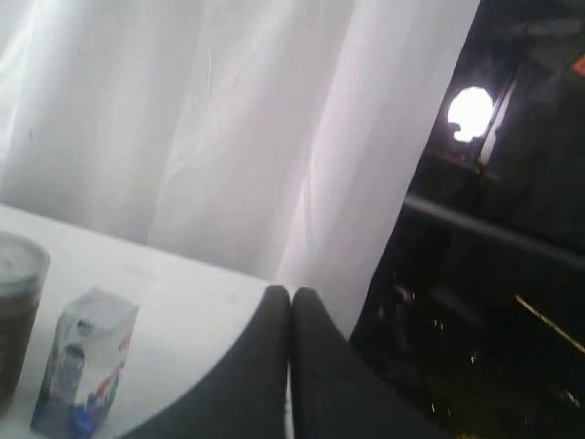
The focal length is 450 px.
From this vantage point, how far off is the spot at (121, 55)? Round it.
0.72 m
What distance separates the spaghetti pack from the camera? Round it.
spaghetti pack not found
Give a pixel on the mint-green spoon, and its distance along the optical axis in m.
not in view
